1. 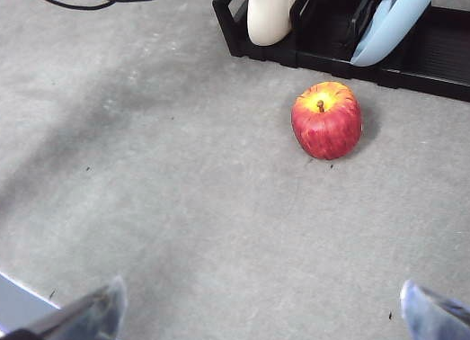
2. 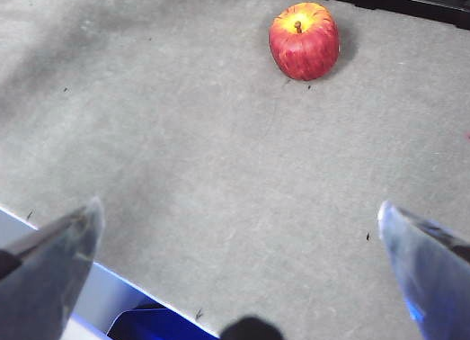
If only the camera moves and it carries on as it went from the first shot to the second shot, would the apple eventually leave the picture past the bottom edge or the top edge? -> The top edge
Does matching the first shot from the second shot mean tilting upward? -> Yes
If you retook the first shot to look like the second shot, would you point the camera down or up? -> Down
